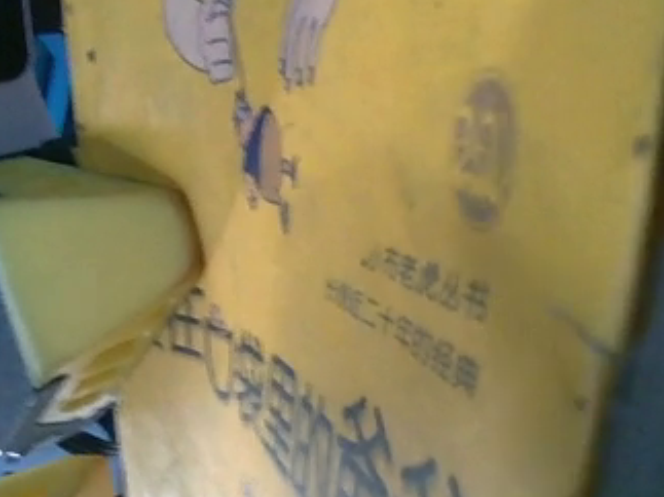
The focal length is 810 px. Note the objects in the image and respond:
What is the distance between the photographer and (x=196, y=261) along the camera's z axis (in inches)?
5.08

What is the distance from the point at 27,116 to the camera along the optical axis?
0.202 m

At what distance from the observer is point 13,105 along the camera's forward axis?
0.199 m

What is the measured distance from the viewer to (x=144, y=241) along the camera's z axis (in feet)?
0.425

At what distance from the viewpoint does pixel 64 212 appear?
130 millimetres

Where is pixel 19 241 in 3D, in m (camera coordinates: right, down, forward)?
(-0.051, -0.001, 0.130)

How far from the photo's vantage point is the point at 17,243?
0.428 feet

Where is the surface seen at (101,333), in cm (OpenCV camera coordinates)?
(-3.8, 1.4, 13.1)

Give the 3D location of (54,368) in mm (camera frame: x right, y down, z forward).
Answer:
(-46, 20, 132)

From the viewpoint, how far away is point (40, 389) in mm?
133

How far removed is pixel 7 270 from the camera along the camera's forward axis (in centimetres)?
13.1

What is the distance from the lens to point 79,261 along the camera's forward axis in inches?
5.13
